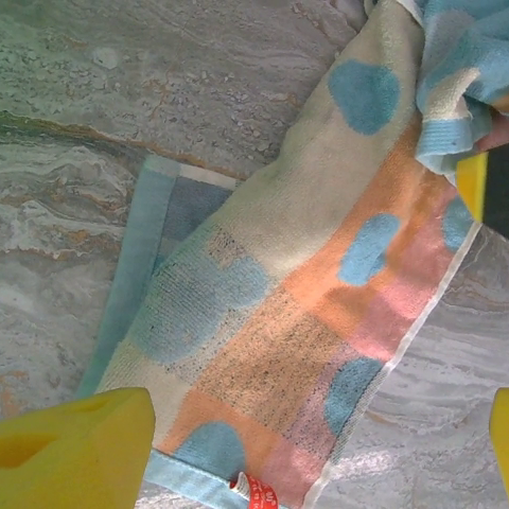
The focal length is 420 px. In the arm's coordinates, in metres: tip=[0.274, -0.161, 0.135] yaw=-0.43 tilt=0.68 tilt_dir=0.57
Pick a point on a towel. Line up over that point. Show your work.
Towel: at (271, 294)
Spot straight below the gripper: (229, 355)
Error right in the picture ≈ 0.019 m
Error up in the picture ≈ 0.028 m
Picture right, in the arm's axes = (cos(yaw), sin(yaw)) = (cos(-0.43), sin(-0.43)) = (0.909, -0.417)
Picture up, in the arm's axes = (-sin(yaw), cos(yaw)) = (0.417, 0.909)
Move = error right · picture right + error up · picture up = 0.019 · (0.909, -0.417) + 0.028 · (0.417, 0.909) = (0.029, 0.018) m
Goal = tip + move = (0.274, -0.161) + (0.029, 0.018) = (0.303, -0.143) m
Length of the move = √(0.029² + 0.018²) = 0.034 m
Lined up to begin with (within 0.02 m)? 0.034 ≥ 0.02, so no
